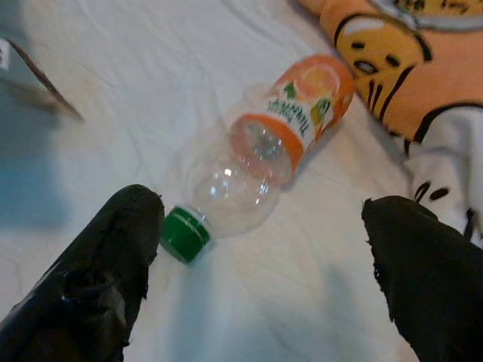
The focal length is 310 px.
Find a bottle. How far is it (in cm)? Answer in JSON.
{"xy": [235, 179], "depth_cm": 22.8}
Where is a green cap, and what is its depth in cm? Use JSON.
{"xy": [185, 235], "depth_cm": 18.7}
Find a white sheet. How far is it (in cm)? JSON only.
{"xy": [155, 72], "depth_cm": 28.4}
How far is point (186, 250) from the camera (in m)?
0.185
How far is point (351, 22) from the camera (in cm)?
28.8
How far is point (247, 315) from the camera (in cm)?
18.3
